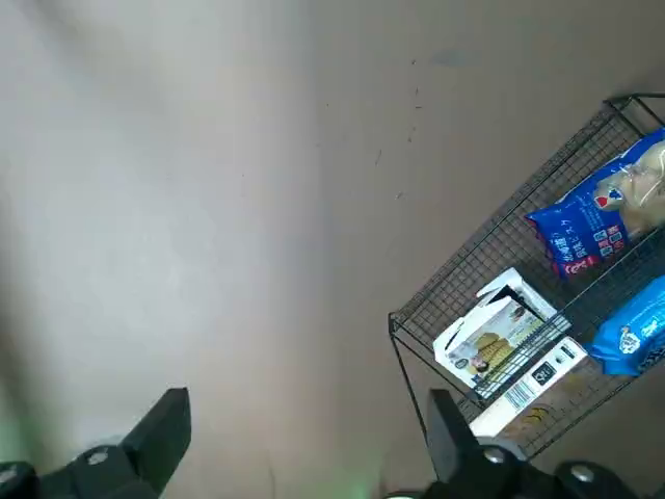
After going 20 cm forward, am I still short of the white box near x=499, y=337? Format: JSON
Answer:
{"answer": true}
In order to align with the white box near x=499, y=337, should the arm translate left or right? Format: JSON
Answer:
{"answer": "right"}
